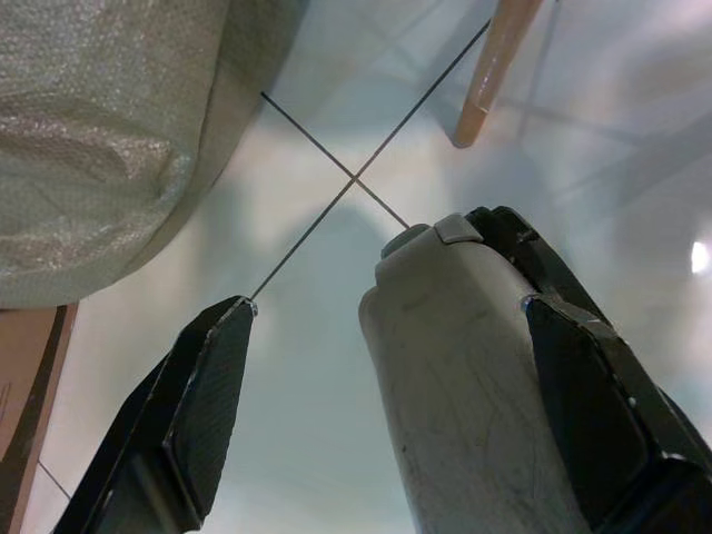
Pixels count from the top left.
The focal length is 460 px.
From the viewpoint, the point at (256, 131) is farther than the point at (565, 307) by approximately 41.9 centimetres.
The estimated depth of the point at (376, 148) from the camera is 48.2 centimetres.
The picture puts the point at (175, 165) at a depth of 33.9 centimetres.
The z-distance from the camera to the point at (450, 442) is 12.0 centimetres.
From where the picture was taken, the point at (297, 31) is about 49.5 centimetres away.
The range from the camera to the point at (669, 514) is 6.7 centimetres.
